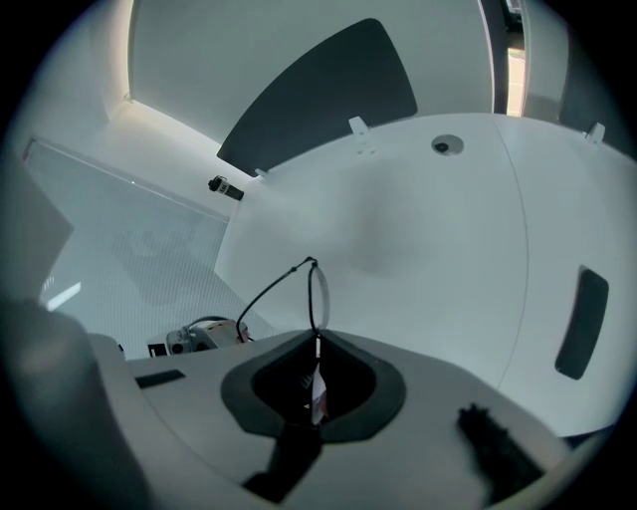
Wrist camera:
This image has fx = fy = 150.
Compute the depth of the surface at (424, 293) in camera coordinates. Report lengths in centimeters.
=> roughly 19.9 centimeters
From where the camera stands, is the surface at (382, 197) or the surface at (241, 160) closer?
=> the surface at (382, 197)
Is it the surface at (271, 173) or the surface at (306, 313) that's closer to the camera?
=> the surface at (306, 313)
What's the distance to the surface at (317, 125) from the camera position, in centimeters?
=> roughly 36.8 centimeters
